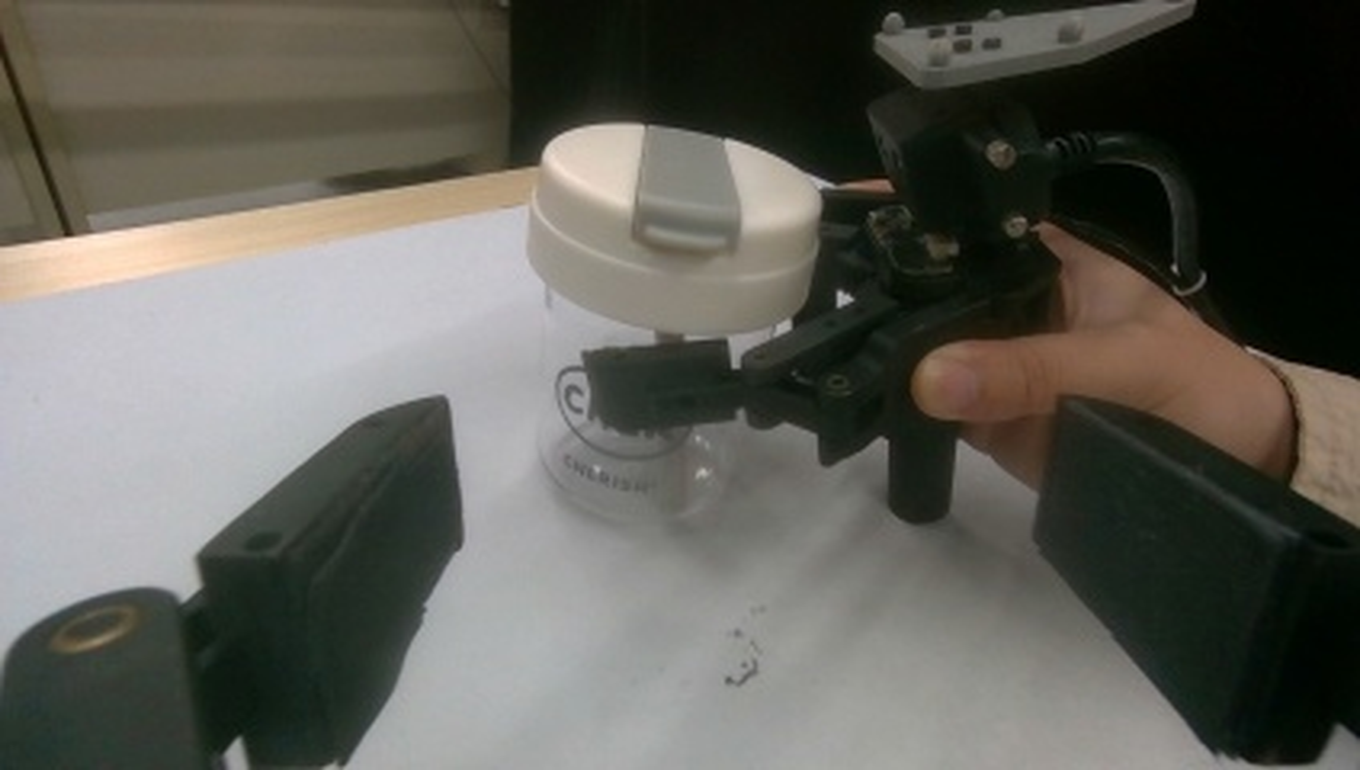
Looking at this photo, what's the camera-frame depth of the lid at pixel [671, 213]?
About 16.2 cm.
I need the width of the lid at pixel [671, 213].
It measures about 7.6 cm.
